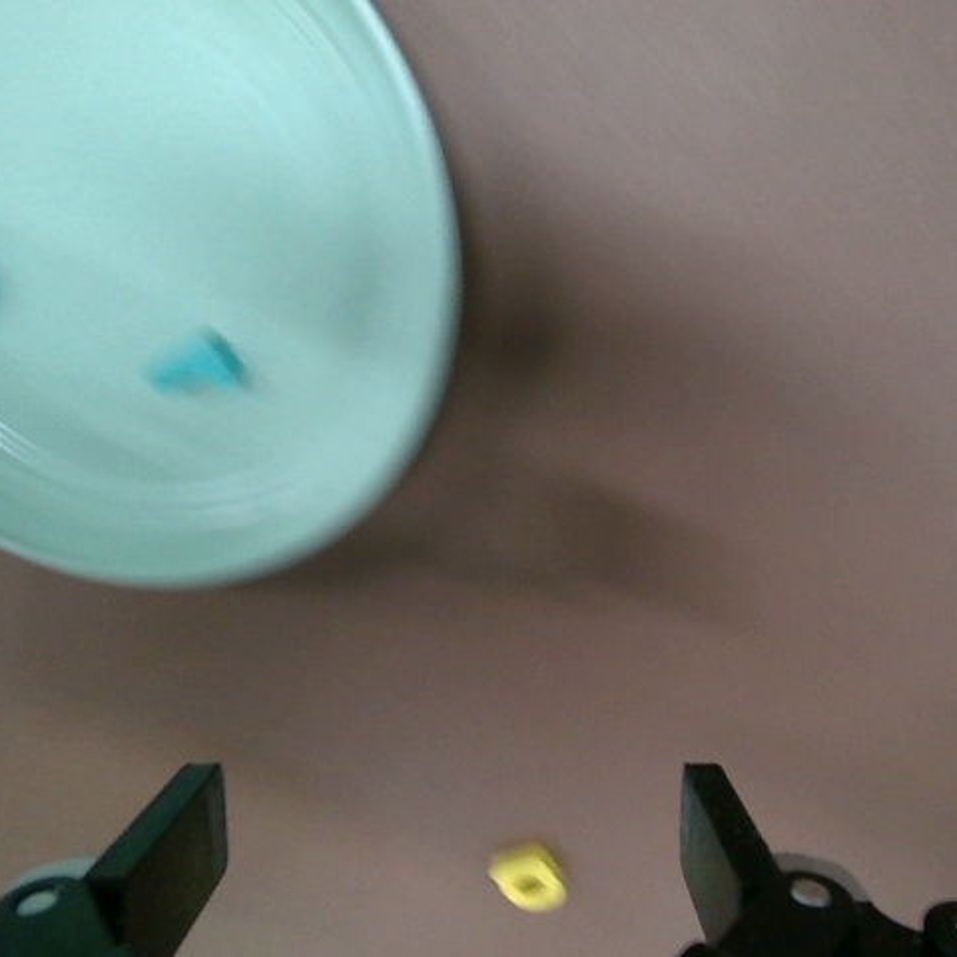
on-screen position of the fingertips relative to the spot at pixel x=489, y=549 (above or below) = below
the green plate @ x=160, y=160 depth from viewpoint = 0.208 meters
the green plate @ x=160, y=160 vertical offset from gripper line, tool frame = up 0.146 meters
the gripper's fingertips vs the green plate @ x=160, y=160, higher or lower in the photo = lower
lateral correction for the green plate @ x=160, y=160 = left 0.083 meters
